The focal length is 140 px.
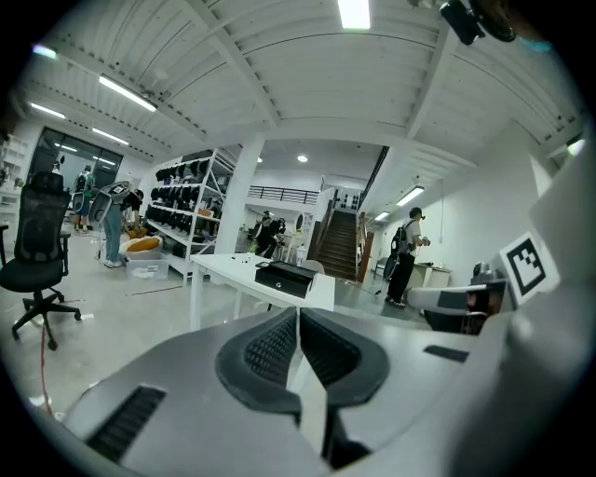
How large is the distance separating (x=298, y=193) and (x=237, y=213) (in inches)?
236.89

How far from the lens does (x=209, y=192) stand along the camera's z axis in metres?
2.06

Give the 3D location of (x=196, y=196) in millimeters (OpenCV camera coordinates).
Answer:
(-1415, -590, 1662)

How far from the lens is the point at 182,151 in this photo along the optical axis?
308.8cm

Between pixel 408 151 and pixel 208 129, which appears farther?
pixel 208 129

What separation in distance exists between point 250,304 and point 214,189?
182.5 centimetres

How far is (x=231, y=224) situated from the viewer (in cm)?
211.3

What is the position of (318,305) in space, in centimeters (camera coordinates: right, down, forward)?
(7.8, 26.1, 51.7)

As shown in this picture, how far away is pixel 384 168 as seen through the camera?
2.69 meters

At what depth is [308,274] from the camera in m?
0.71

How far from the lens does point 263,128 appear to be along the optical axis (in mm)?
2089

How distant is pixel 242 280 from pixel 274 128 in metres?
2.48

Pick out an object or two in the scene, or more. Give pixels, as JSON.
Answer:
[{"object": "box", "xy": [291, 277]}]

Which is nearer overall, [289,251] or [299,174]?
[289,251]

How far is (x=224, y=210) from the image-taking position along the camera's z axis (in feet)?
6.91

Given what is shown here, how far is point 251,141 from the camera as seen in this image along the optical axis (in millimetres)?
2115

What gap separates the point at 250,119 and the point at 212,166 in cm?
114.0

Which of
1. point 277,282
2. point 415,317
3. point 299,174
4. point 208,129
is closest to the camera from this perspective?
point 277,282
